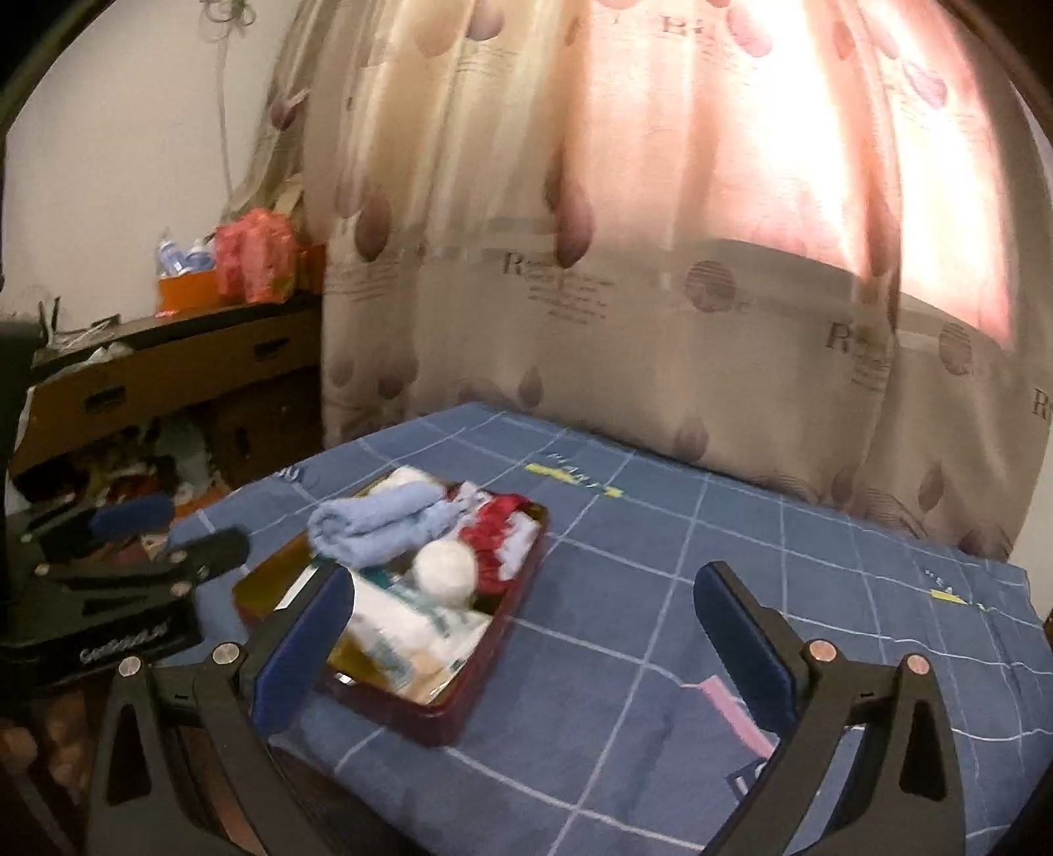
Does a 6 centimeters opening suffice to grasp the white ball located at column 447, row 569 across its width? Yes.
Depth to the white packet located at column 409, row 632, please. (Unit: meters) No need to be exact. About 0.21 meters.
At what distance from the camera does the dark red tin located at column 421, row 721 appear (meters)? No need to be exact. About 0.18 meters.
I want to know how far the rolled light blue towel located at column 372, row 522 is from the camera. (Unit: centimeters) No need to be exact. About 26 centimeters.
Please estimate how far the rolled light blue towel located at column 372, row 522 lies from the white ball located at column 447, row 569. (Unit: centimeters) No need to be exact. About 6 centimeters.
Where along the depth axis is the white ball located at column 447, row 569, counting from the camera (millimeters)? About 248 millimeters.
